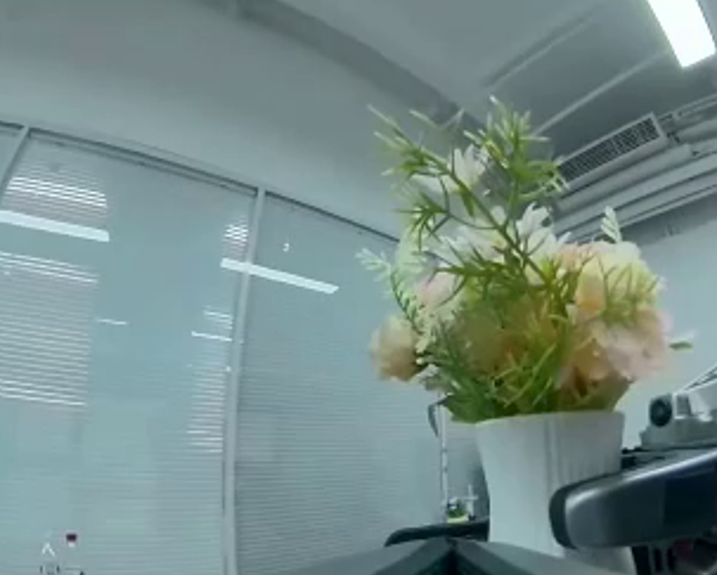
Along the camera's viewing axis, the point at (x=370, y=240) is 6.4 ft out.
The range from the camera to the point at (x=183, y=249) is 4.9 ft.
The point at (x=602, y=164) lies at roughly 6.4 ft from the camera.
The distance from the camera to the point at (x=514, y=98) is 7.4 ft.
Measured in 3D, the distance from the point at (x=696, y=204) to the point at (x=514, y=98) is 4.8 ft.
